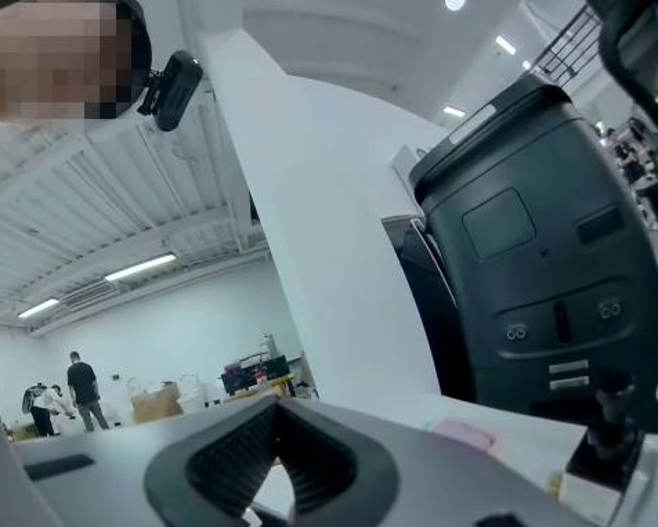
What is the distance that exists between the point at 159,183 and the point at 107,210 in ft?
2.433

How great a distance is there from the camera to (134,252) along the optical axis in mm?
2248

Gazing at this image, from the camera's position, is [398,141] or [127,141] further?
[398,141]

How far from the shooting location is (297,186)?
0.471 metres

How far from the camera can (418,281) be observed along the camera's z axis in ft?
2.835

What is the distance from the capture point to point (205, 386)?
8.856 feet

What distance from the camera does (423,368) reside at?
16.56 inches

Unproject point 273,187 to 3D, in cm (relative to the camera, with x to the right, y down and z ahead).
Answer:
(-12.0, -17.4, 45.2)

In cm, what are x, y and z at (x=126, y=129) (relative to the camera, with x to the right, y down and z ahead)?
(-140.0, -109.0, 99.1)

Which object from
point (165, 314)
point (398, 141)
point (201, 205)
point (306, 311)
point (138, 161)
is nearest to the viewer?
point (306, 311)

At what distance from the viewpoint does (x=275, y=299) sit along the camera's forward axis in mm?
3541

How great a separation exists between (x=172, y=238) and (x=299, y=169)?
9.326 feet

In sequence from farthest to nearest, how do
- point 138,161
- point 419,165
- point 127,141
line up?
point 138,161 > point 127,141 > point 419,165

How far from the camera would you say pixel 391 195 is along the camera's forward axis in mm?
1807

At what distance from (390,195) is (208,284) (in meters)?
3.139

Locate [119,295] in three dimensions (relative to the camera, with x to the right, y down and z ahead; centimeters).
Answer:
(-365.5, 42.9, 252.5)

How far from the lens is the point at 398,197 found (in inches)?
71.78

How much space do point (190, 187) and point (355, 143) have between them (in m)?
1.844

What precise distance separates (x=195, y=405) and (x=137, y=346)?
1527 mm

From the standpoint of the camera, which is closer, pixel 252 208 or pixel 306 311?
pixel 306 311

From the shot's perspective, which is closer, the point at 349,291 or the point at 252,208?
the point at 349,291

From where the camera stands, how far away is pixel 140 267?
2.243m

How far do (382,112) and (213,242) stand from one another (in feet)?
10.120
